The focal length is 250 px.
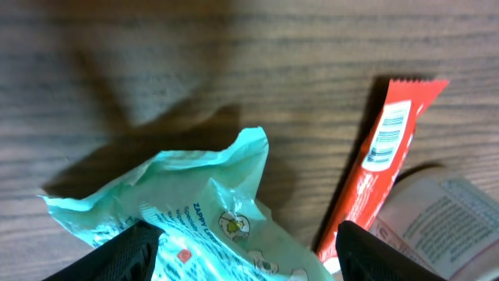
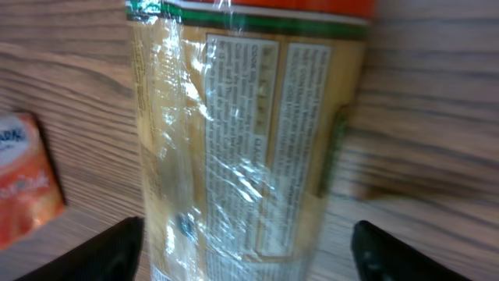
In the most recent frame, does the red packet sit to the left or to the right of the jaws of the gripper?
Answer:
left
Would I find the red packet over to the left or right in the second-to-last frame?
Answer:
right
